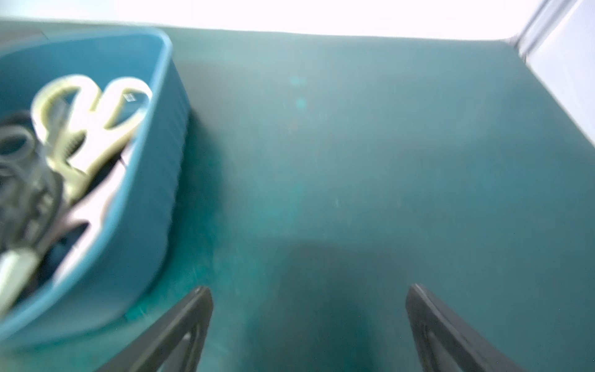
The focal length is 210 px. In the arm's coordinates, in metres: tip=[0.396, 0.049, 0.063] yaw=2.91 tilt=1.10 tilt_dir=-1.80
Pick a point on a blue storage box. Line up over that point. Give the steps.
Blue storage box: at (77, 305)
Going straight down, the gripper lands at: (305, 319)
Error right in the picture ≈ -0.107 m
Error up in the picture ≈ -0.001 m
Picture right, in the arm's axes = (cos(yaw), sin(yaw)) = (cos(2.91), sin(2.91)) = (-0.973, 0.230)
Picture up, in the arm's axes = (-sin(yaw), cos(yaw)) = (-0.230, -0.973)
Move = error right × picture right + error up × picture up = -0.107 × (-0.973, 0.230) + (-0.001) × (-0.230, -0.973) = (0.104, -0.024) m
Goal = tip + move = (0.396, 0.049) + (0.104, -0.024) = (0.500, 0.025) m
Length of the move = √(0.104² + (-0.024)²) = 0.107 m
Lined up before moving (within 0.02 m)? 0.107 ≥ 0.02, so no
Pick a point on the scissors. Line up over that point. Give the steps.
Scissors: at (91, 137)
Going straight down, the gripper lands at: (305, 319)
Error right in the picture ≈ -0.180 m
Error up in the picture ≈ 0.117 m
Picture right, in the arm's axes = (cos(yaw), sin(yaw)) = (cos(2.91), sin(2.91)) = (-0.973, 0.230)
Picture up, in the arm's axes = (-sin(yaw), cos(yaw)) = (-0.230, -0.973)
Move = error right × picture right + error up × picture up = -0.180 × (-0.973, 0.230) + 0.117 × (-0.230, -0.973) = (0.148, -0.155) m
Goal = tip + move = (0.396, 0.049) + (0.148, -0.155) = (0.544, -0.106) m
Length of the move = √(0.148² + (-0.155)²) = 0.214 m
Lined up before moving (within 0.02 m)? 0.214 ≥ 0.02, so no
